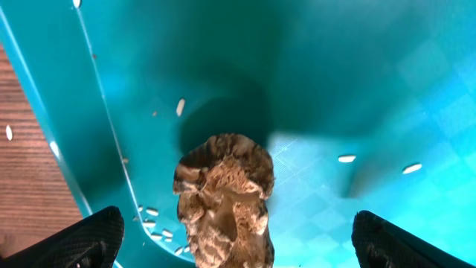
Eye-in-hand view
Question: Measure the sideways offset of the teal tray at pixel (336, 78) from the jaws.
Answer: 1.3 in to the right

Question: how far ahead of the gripper tips is the teal tray along its axis
Answer: 0.4 in

Question: As viewed from the wrist camera, by how much is the teal tray above or below the gripper's line?
Answer: 2.1 in up

